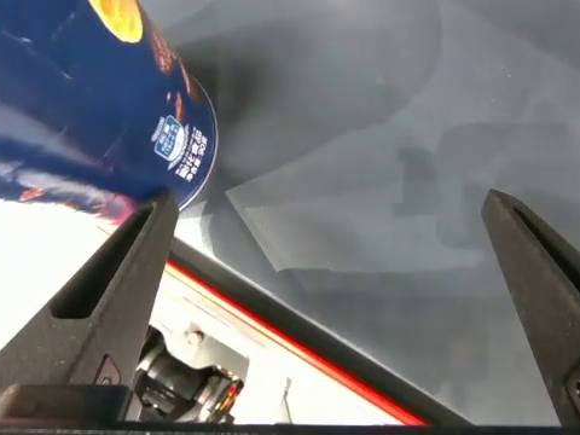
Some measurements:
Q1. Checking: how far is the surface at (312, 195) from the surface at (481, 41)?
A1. 84 mm.

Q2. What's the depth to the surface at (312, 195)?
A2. 142 mm.

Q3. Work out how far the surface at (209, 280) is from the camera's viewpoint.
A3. 146 mm.

